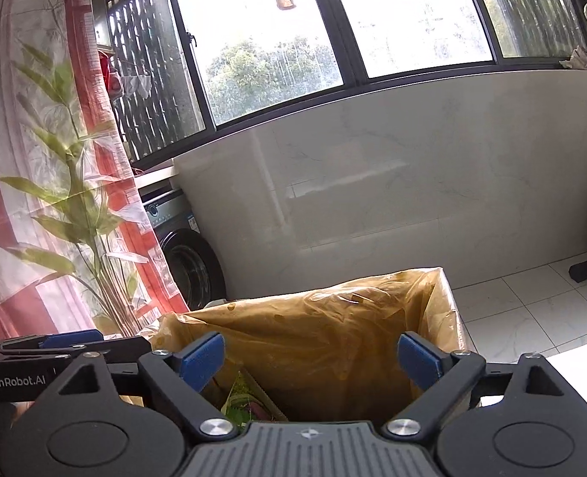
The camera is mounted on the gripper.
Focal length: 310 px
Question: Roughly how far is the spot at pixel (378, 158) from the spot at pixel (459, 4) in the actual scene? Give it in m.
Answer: 0.96

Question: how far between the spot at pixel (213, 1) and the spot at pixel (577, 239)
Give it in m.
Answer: 2.30

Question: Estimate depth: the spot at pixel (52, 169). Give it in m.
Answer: 0.55

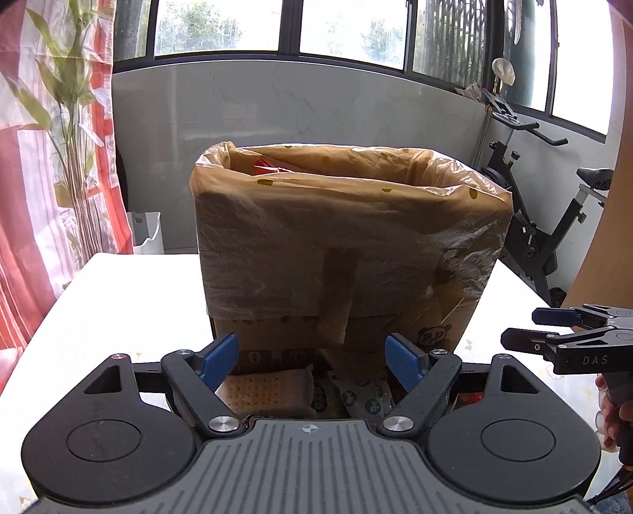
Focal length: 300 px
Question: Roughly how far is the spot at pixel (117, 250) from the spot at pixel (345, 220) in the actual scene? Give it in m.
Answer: 0.71

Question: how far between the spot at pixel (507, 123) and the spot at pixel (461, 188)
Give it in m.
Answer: 1.34

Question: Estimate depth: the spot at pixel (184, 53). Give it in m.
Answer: 1.14

